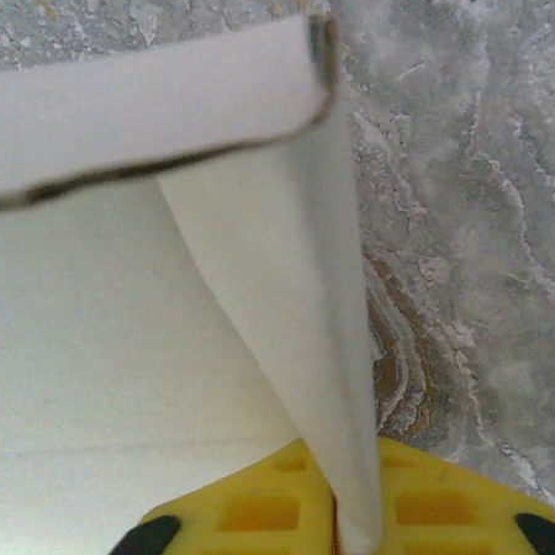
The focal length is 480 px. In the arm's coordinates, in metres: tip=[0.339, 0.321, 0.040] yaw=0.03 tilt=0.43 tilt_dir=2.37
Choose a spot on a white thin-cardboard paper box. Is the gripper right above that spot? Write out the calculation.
White thin-cardboard paper box: at (120, 316)
Where the gripper would land: (375, 417)
Gap right in the image ≈ -0.062 m
Gap up in the image ≈ 0.024 m
Image right, in the arm's axes = (cos(yaw), sin(yaw)) = (cos(0.03), sin(0.03)) = (1.000, 0.030)
Image up, in the arm's axes = (-sin(yaw), cos(yaw)) = (-0.030, 1.000)
Move = gap right × image right + gap up × image up = -0.062 × (1.000, 0.030) + 0.024 × (-0.030, 1.000) = (-0.063, 0.022) m
Target = tip + move = (0.339, 0.321) + (-0.063, 0.022) = (0.276, 0.343) m
Length of the move = √((-0.063)² + 0.022²) = 0.067 m
Lined up (within 0.02 m)? 0.067 ≥ 0.02, so no
